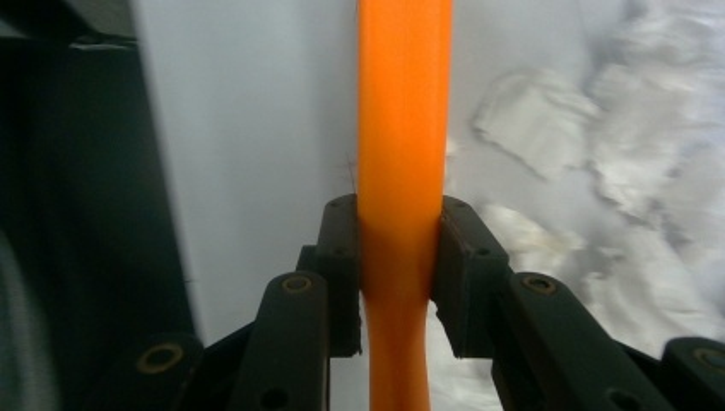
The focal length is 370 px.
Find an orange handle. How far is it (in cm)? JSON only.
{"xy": [404, 24], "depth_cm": 7.9}
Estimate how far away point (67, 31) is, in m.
0.180
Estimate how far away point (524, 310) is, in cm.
6.4
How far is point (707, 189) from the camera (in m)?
0.157
